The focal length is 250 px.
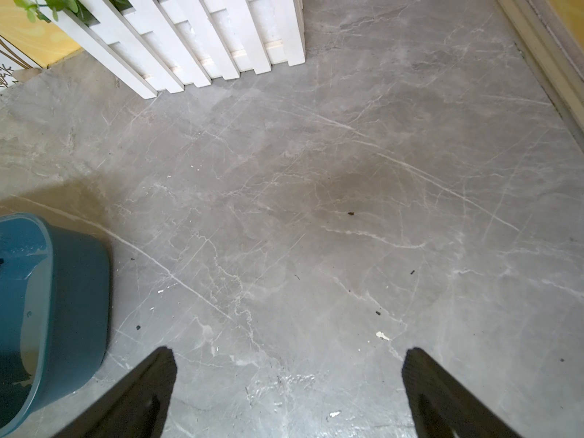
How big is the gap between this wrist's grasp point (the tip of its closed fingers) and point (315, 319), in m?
0.12

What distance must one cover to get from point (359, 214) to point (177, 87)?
0.814ft

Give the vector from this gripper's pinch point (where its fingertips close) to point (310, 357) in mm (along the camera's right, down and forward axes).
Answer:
(17, 57, 110)

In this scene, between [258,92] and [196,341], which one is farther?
[258,92]

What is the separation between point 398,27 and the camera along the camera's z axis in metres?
0.25

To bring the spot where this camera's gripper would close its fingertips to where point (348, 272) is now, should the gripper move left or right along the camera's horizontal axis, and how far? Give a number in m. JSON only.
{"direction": "right", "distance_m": 0.050}

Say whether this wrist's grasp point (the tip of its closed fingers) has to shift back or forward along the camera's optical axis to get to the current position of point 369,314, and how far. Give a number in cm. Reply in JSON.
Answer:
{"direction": "forward", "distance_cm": 10.8}

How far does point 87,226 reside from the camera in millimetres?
281

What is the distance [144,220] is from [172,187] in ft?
0.15

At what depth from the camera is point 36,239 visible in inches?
10.30

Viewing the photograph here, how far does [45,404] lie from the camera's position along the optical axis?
7.41 inches

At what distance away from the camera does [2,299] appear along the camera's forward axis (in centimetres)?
28.0

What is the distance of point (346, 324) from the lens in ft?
0.67

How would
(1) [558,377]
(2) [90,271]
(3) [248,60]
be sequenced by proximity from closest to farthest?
1. (1) [558,377]
2. (2) [90,271]
3. (3) [248,60]

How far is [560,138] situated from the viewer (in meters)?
0.20

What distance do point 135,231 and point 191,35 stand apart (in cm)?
19.6

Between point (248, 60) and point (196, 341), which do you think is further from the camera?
point (248, 60)

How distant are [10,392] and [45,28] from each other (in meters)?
0.44

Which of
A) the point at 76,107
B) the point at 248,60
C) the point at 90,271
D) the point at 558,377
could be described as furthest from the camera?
the point at 76,107

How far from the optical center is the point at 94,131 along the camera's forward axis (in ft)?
1.02

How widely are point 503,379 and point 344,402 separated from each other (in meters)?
0.11

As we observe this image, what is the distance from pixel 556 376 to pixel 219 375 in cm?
25.0

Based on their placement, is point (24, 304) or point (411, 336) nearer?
point (411, 336)

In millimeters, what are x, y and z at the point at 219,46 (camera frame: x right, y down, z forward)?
(-71, -156, 239)

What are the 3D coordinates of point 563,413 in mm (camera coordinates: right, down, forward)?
(179, 121, 167)

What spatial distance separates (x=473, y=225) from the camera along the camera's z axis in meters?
0.20

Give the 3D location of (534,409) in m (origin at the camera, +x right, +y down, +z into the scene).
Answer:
(0.164, 0.121, 0.171)
